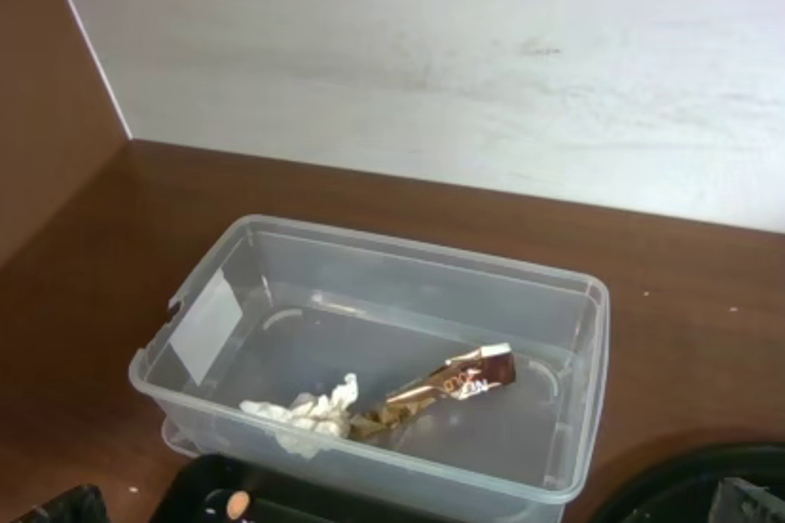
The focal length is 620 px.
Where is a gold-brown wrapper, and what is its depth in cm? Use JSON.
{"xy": [474, 372], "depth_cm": 49.9}
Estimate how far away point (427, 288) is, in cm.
53.1
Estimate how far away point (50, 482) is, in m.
0.487
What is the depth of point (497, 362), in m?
0.499
